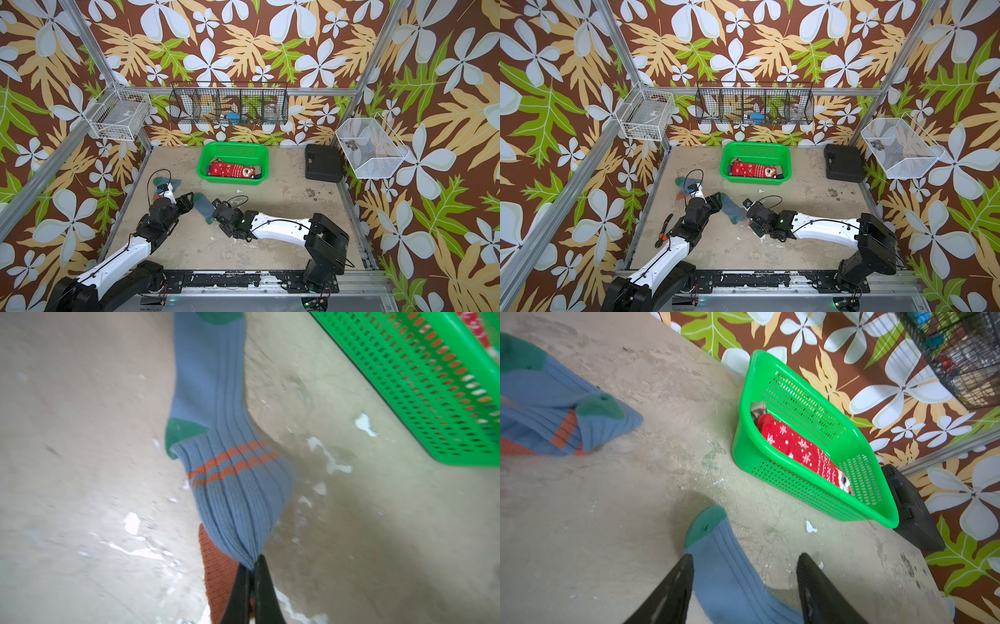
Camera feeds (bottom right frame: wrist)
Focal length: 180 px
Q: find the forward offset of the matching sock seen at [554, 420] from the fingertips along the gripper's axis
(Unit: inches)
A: 4.1
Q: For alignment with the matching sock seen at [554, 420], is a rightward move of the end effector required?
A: Nope.
